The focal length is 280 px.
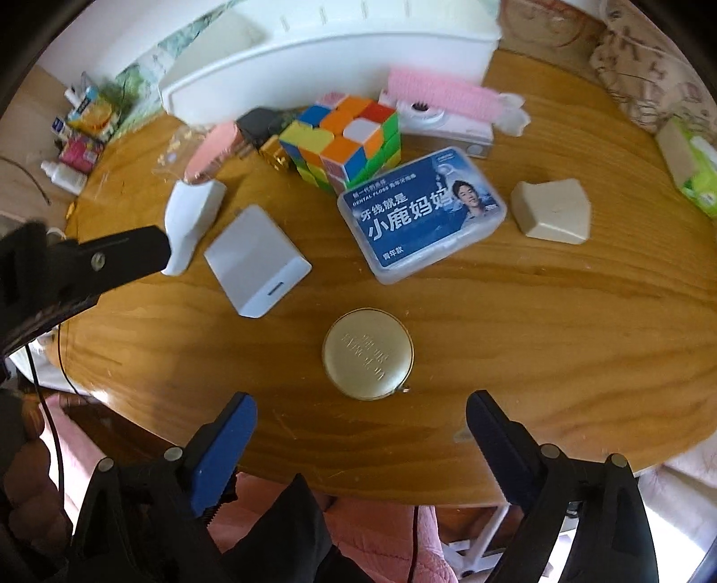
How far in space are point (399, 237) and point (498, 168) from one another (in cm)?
11.6

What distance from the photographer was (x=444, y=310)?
172 mm

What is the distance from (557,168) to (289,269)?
23.3 centimetres

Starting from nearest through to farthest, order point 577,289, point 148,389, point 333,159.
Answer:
point 333,159
point 577,289
point 148,389

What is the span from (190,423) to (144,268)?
166 millimetres

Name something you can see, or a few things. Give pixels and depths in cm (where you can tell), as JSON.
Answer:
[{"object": "round gold tin", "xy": [368, 352], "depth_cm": 16.1}, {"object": "green tissue pack", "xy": [693, 171]}, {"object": "white charger", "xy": [258, 260], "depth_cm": 16.1}, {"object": "blue floss box", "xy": [421, 213], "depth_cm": 14.5}, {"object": "beige block", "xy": [554, 211], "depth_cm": 14.3}, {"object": "colour cube", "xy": [347, 139], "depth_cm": 13.4}]

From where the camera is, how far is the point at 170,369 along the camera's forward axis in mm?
198

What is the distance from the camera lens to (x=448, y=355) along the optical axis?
0.554 feet

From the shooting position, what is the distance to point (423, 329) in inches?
6.81

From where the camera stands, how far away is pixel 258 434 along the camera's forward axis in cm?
18.1

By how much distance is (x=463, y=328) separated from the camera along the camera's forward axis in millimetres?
169

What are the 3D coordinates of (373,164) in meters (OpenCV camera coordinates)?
(0.006, -0.097, 0.158)

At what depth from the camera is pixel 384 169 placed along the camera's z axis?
0.572 ft

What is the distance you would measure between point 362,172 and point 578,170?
0.20 m

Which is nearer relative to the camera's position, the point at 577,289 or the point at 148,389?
the point at 577,289

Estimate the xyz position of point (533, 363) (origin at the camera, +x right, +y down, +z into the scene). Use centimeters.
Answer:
(11.5, 3.1, 16.0)

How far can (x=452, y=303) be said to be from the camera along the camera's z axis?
172 millimetres

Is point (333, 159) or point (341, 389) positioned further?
point (341, 389)
